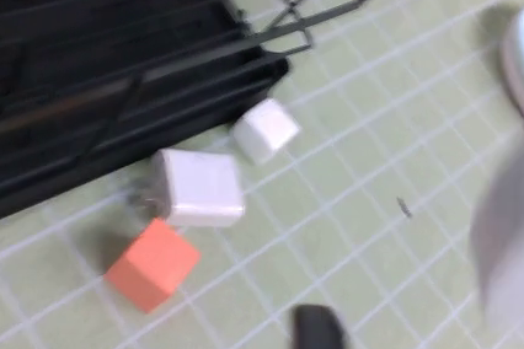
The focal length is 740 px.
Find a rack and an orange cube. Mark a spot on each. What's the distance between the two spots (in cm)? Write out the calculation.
Rack: pixel (30, 33), depth ≈ 49.8 cm
Orange cube: pixel (149, 270), depth ≈ 42.5 cm
Gap in the image plane ≈ 17.3 cm
Depth gap = 49.8 - 42.5 = 7.3 cm
Total distance = sqrt(gap in the image plane^2 + depth gap^2) = sqrt(17.3^2 + 7.3^2) = 18.8 cm
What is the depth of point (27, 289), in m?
0.42
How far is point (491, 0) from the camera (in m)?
0.84
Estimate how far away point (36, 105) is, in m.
0.46
